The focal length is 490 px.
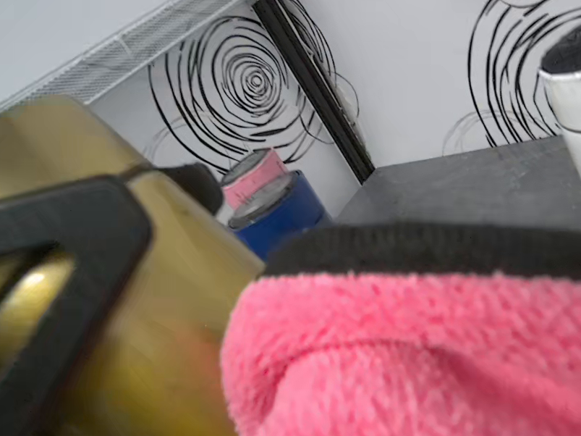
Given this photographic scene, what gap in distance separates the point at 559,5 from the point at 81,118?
60.4 cm

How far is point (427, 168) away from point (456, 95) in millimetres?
114

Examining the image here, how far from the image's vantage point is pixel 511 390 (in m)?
0.052

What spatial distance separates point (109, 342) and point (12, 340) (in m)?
0.018

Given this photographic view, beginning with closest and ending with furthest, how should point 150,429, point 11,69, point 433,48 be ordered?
point 150,429 < point 11,69 < point 433,48

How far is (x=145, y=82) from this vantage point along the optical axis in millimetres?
742

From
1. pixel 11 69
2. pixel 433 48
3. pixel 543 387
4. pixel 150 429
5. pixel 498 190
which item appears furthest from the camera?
pixel 433 48

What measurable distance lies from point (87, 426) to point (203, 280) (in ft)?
0.118

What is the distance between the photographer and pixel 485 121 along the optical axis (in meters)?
0.705

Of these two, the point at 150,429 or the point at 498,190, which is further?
the point at 498,190

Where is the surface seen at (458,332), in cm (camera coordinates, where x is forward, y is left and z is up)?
(5.4, -1.9, -1.2)

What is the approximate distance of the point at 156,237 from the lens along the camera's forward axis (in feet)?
0.350

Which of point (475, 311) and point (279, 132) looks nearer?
point (475, 311)

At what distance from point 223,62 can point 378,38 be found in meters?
0.257

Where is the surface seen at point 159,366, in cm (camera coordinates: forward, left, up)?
(10.5, 2.6, -2.8)

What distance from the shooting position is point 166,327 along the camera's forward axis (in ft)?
0.345

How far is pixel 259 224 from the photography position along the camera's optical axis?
0.322 m

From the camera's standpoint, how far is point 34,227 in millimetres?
97

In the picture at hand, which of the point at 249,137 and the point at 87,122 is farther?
the point at 249,137

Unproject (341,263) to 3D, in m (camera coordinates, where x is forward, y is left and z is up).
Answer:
(0.061, -0.007, -0.005)

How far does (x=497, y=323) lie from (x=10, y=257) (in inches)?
3.58

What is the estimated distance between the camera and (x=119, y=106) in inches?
28.36

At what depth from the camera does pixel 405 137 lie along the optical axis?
0.846m
